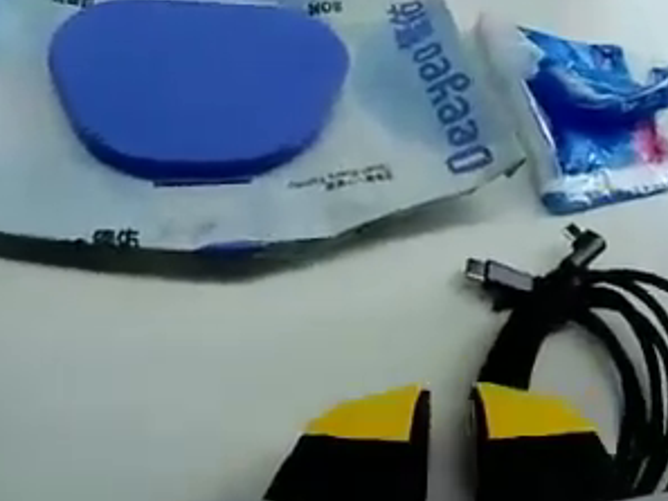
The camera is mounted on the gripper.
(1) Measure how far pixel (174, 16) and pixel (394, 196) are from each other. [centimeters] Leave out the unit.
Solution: 10.1
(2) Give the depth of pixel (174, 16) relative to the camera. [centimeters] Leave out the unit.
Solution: 14.8
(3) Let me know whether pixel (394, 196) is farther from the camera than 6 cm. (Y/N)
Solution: Y
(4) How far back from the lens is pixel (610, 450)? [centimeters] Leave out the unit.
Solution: 14.7
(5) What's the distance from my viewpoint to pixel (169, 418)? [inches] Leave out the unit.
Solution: 4.6
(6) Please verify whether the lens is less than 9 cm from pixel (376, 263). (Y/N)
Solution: N
